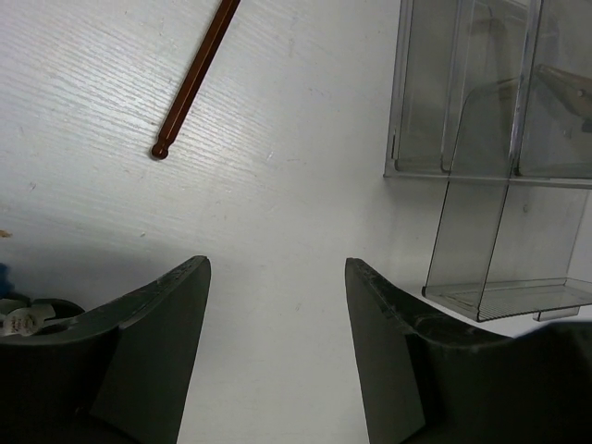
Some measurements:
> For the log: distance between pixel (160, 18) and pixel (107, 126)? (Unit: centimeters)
Straight line: 7.2 cm.
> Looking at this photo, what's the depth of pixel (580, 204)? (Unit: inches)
That's 19.4 in.
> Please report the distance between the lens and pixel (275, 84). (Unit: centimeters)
25.7 cm from the camera.
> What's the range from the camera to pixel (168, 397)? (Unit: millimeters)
I'd say 104 mm.
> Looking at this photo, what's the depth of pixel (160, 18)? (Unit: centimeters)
The depth is 21.6 cm.
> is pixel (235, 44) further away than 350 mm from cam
no
